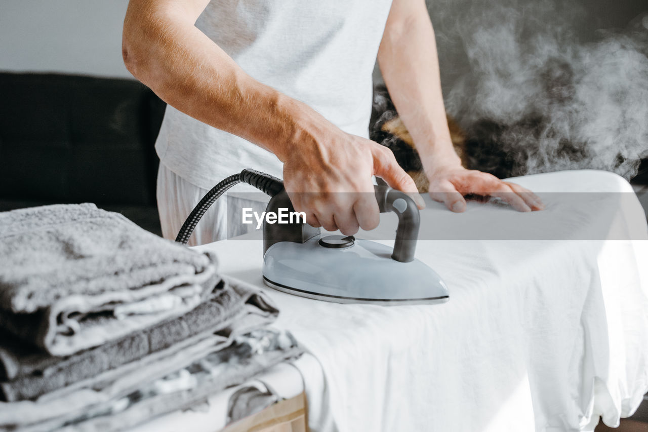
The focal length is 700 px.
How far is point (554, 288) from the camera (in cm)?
105.2
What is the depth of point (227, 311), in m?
0.716
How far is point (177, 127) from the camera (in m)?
1.366
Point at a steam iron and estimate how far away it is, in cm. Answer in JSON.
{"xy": [335, 253], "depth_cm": 91.7}
